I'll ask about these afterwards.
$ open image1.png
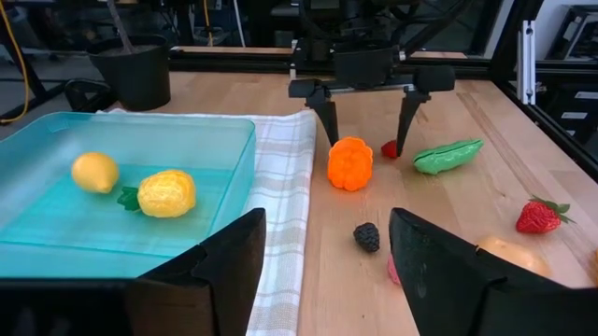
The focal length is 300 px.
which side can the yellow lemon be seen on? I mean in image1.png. left
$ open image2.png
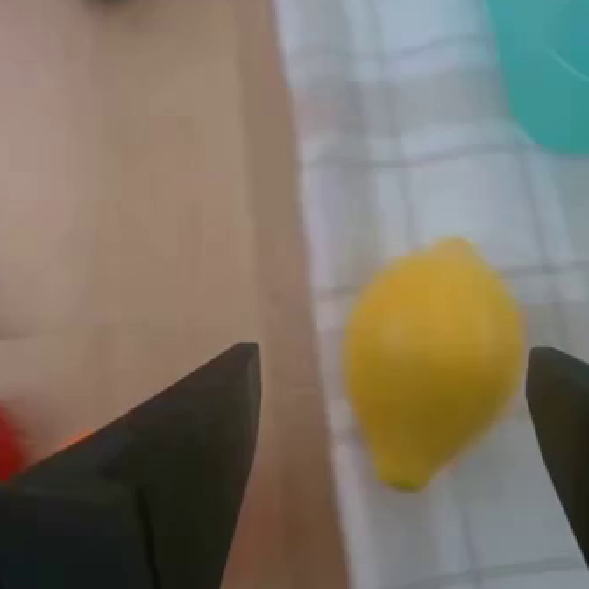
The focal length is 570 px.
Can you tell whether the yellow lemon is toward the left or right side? right
